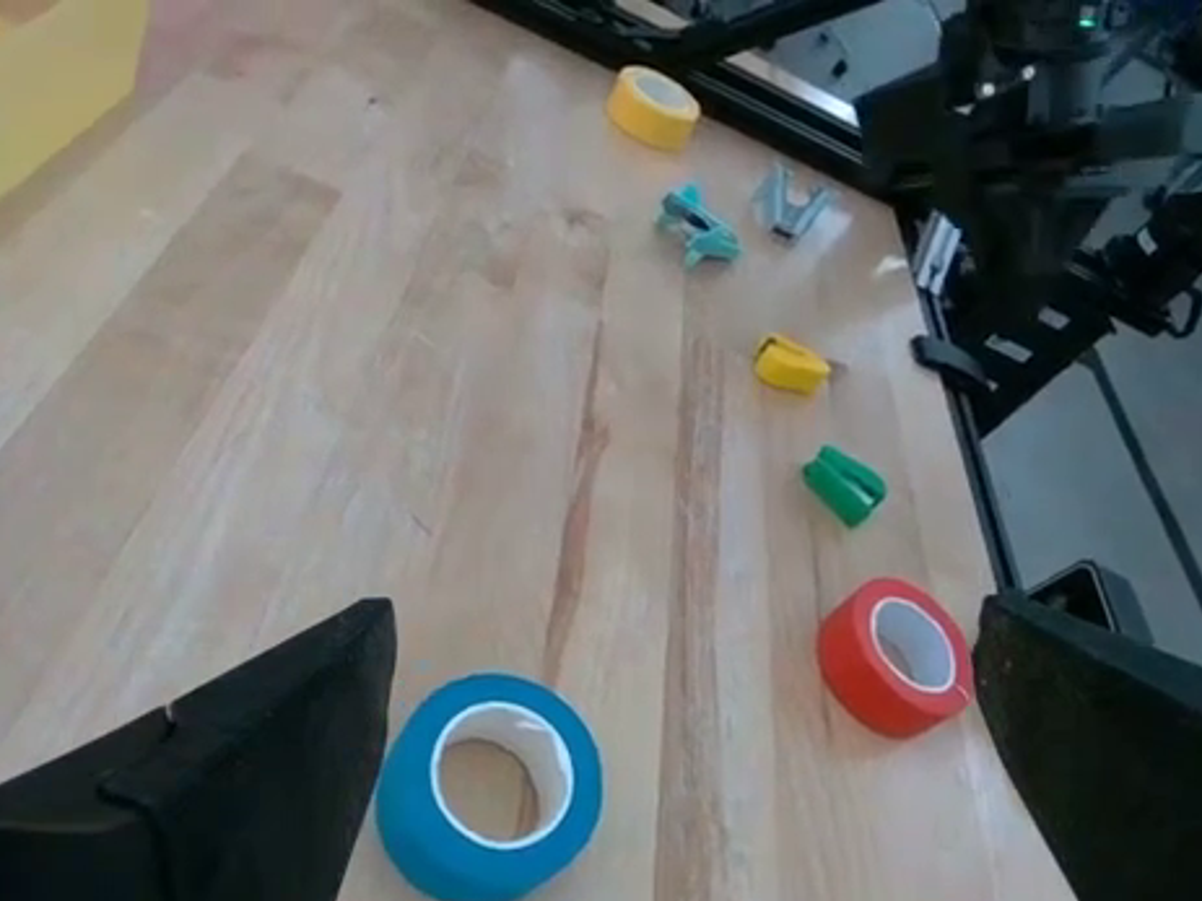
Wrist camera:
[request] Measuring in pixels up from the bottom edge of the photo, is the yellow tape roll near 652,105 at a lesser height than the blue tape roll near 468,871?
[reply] no
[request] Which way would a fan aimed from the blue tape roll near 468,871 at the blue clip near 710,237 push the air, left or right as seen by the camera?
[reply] right
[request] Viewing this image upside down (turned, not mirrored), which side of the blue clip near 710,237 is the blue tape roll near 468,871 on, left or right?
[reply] right
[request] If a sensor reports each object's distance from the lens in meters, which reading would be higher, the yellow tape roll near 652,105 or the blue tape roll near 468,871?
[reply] the yellow tape roll
